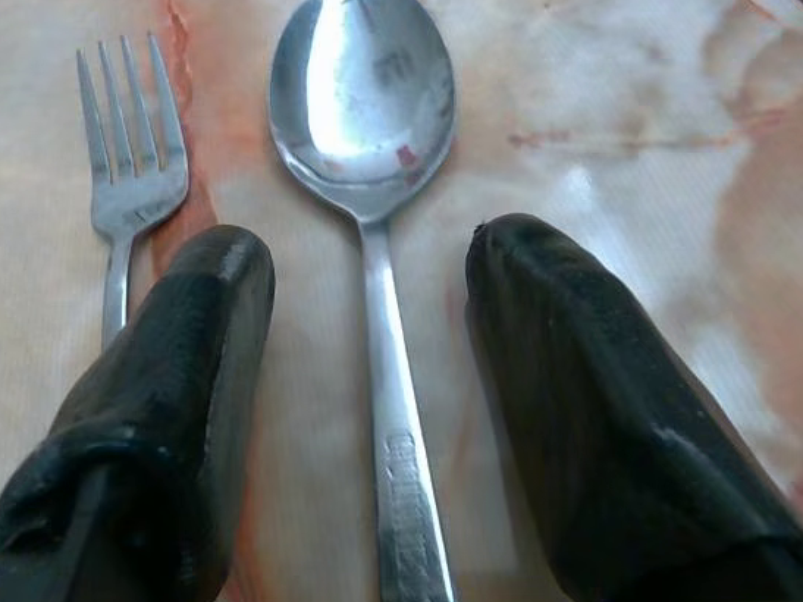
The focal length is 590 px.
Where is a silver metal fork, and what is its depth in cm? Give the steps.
Pixel: (122, 185)
Opposite edges: (93, 194), (187, 186)
Span in the image = √((187 - 93)² + (194 - 186)²) = 94 px
Actual span ≈ 2.2 cm
Distance from the camera = focal length × actual span / span in the image = 590 × 2.2 / 94 = 13.8 cm
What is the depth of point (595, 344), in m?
0.07
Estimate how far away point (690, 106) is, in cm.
12.3
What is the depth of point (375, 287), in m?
0.11
